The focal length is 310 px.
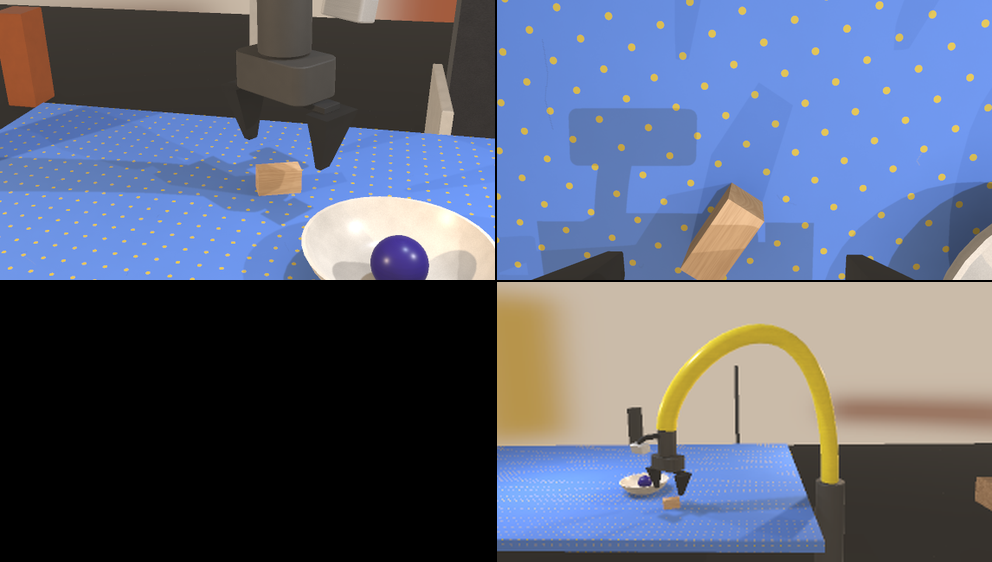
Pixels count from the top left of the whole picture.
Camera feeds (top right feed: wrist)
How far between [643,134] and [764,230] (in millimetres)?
86

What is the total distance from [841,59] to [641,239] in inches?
5.82

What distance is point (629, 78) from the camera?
0.533 feet

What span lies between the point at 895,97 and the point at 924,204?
6.1 centimetres

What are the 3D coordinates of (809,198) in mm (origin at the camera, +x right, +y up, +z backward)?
(36, -32, -171)

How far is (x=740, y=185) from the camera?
0.559ft

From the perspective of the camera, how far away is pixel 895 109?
0.16 m

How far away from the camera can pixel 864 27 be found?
15.5 cm

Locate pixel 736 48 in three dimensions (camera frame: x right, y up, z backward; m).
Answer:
(-0.004, 0.047, -0.159)

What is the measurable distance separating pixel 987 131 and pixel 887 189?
5.9 centimetres

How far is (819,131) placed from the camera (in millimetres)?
164

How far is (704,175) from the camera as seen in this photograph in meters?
0.17

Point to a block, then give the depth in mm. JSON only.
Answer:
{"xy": [724, 235], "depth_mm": 148}

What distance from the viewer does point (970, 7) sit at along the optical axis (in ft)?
0.50

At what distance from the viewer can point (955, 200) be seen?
16.9 cm
